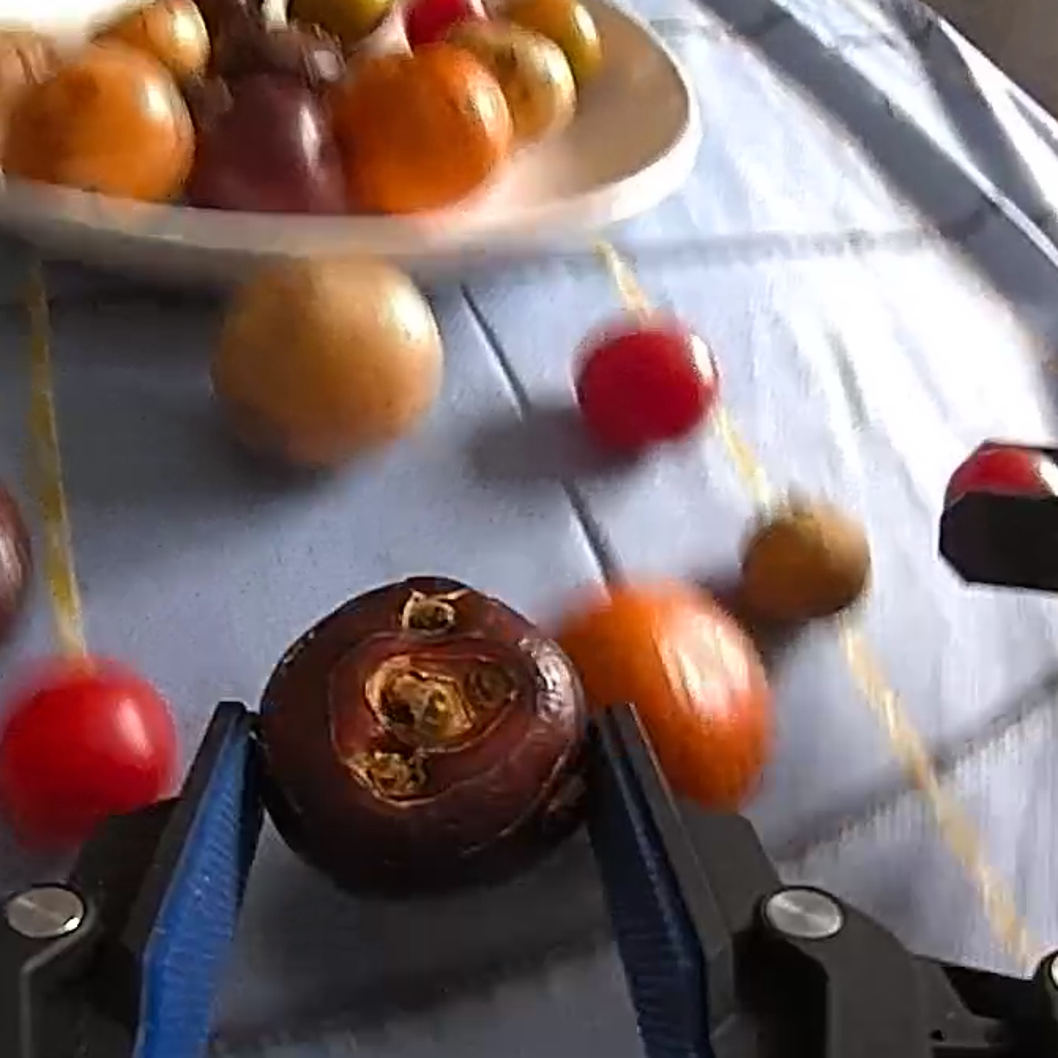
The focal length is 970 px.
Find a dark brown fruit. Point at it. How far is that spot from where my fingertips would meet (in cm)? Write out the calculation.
Where the fingertips would meet: at (418, 745), depth ≈ 13.1 cm
Dark brown fruit: at (418, 735), depth ≈ 11.1 cm
Ahead = object depth - fingertip depth = 11.1 - 13.1 = -2.0 cm
Right of the fingertips ≈ 0.0 cm
Down from the fingertips ≈ -0.6 cm
Distance = √(ahead² + right² + down²) = √((-2.0)² + 0.0² + (-0.6)²) = 2.1 cm
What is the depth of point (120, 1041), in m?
0.066
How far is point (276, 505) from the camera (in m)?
0.194
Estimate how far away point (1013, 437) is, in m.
0.258
